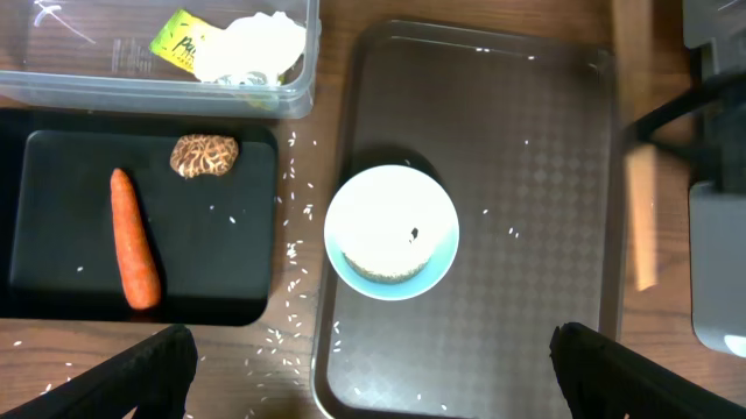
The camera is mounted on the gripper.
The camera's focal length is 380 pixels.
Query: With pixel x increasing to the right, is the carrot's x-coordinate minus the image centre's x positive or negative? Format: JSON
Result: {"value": "negative"}
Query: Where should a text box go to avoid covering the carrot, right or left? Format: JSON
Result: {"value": "right"}
